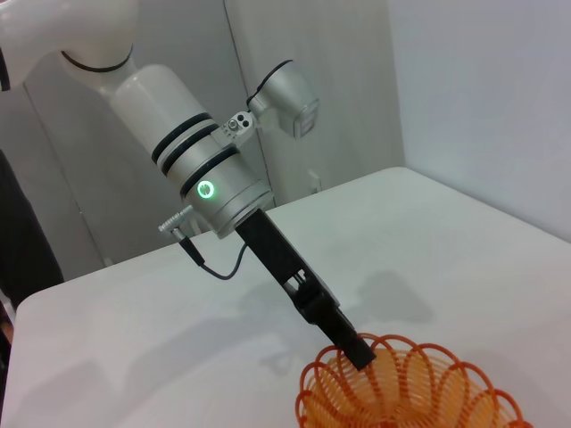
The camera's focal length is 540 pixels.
Operator: Who's closer to the camera, point (485, 20) or point (409, 397)?
Robot: Point (409, 397).
Operator: Who's closer to the camera, point (283, 253) or point (137, 290)?
Robot: Point (283, 253).
Operator: Who's closer to the camera, point (395, 68) or point (493, 242)?
Robot: Point (493, 242).
Operator: dist point (395, 68) to point (137, 290)? Roughly is fine.
Robot: 0.49 m.
Operator: What depth does the camera see point (313, 349) at? Roughly is fine.
Robot: 0.52 m.
Operator: need distance point (409, 397) to point (485, 20)
Roughly is fine.
Robot: 0.42 m.
Operator: Give an estimate of the distance between point (493, 242) and point (283, 253). Roughly is fine.
Robot: 0.35 m.
